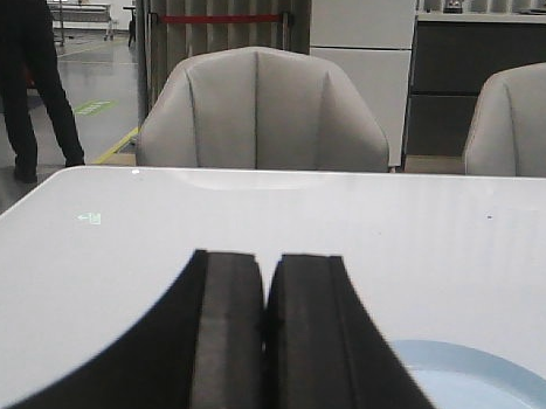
Prompt: What is the depth value of the spot at pixel x=465, y=208 (mm)? Reply in plain English.
Response: 792 millimeters or so.

Prompt: Find the depth of the spot at pixel x=46, y=215. Use mm. Reply in plain English.
Response: Around 741 millimeters.

Prompt: Find which of the spot at pixel x=244, y=305 and the spot at pixel x=61, y=389 lies farther from the camera. Reply in plain English.
Response: the spot at pixel x=244, y=305

Prompt: please estimate depth for the spot at pixel x=27, y=275
Use mm. Reply in plain English.
Response: Maybe 584 millimeters.

Prompt: What depth does the camera see the spot at pixel x=358, y=262 at (mm)? Reply in plain English.
Response: The camera is 628 millimeters from the spot at pixel x=358, y=262.

